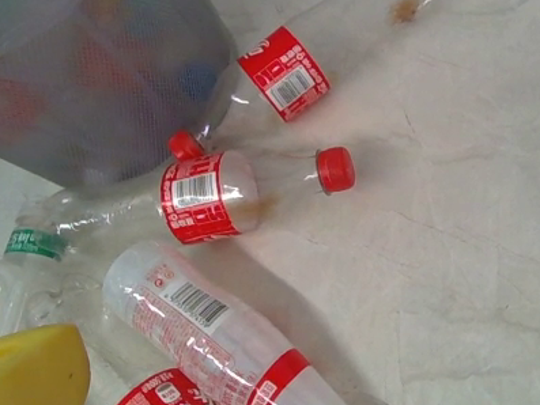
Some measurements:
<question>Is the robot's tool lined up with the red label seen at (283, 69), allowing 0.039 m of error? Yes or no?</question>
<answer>no</answer>
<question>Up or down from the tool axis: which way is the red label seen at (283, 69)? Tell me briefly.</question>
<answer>You'd move down.</answer>
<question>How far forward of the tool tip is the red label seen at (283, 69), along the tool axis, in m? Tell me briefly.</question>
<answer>0.310 m ahead.</answer>
